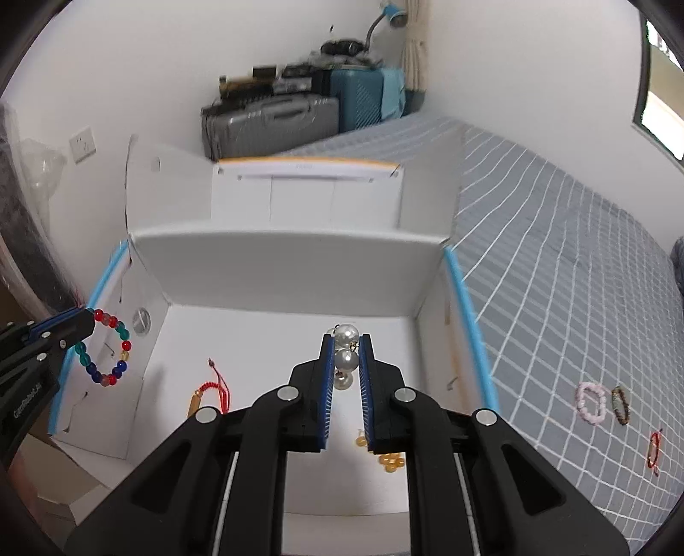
<question>In this picture, how far from the camera is the spot at column 272, row 214 (m)? Reply in plain English.</question>
<answer>Approximately 0.434 meters.</answer>
<question>Would you say the spot at column 387, row 186 lies more than 0.18 meters from where the camera is?</question>
<answer>yes</answer>
<question>The spot at column 539, row 345 and the spot at column 560, row 229: which one is nearer to the camera? Reply in plain English.</question>
<answer>The spot at column 539, row 345 is nearer.</answer>
<question>In this picture, how far from the camera is the spot at column 155, row 445 (m)? Reply in plain English.</question>
<answer>Somewhere near 0.180 meters.</answer>
